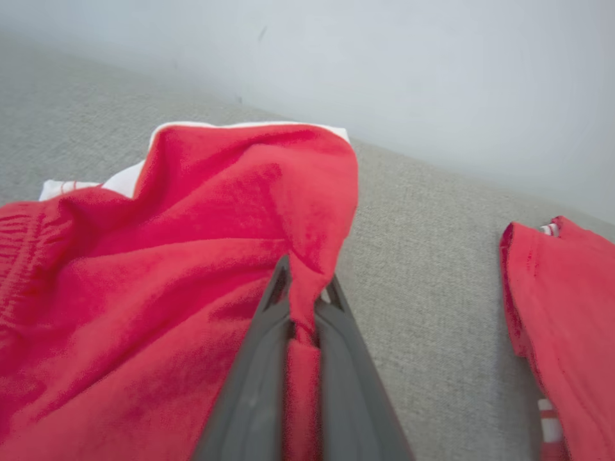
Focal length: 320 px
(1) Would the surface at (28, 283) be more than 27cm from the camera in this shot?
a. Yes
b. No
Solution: b
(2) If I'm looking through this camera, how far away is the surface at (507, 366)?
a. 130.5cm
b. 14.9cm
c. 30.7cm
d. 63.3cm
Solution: b
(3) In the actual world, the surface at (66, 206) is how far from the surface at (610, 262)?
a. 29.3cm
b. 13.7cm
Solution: a
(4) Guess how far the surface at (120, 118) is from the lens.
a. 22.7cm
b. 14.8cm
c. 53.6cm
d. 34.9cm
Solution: a
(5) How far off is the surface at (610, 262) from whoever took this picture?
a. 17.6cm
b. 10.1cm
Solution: a
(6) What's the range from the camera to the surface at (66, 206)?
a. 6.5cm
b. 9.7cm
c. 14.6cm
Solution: c
